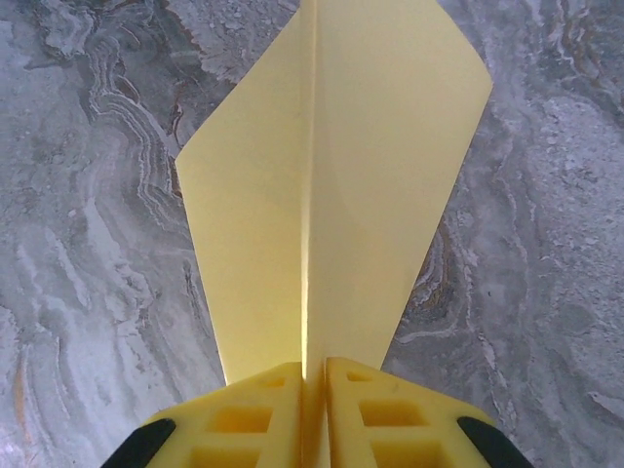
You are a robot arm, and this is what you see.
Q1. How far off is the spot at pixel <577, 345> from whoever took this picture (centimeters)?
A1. 12.8 cm

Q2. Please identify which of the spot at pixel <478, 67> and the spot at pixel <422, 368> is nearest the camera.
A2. the spot at pixel <422, 368>

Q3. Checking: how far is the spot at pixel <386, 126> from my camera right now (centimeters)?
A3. 15.5 cm

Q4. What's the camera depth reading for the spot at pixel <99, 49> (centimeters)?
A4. 16.2 cm

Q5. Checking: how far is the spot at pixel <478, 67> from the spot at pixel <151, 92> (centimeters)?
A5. 14.4 cm

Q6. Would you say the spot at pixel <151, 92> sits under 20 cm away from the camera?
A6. yes

